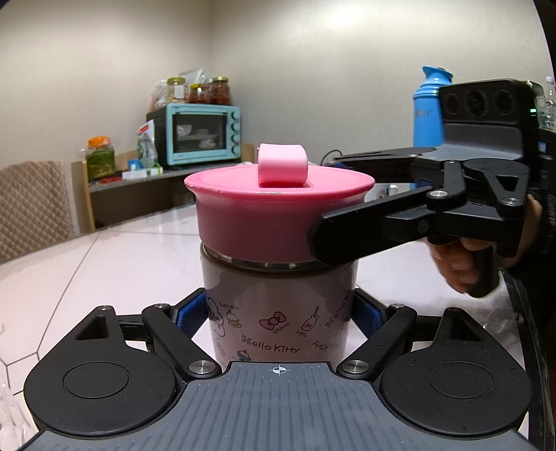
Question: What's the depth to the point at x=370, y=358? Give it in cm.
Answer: 6.7 cm.

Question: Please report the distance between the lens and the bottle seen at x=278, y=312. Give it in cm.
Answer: Roughly 9.7 cm from the viewpoint.

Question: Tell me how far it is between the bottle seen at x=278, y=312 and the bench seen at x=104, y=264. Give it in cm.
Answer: About 34.5 cm apart.

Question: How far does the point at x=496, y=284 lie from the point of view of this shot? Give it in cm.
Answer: Estimated at 13.8 cm.

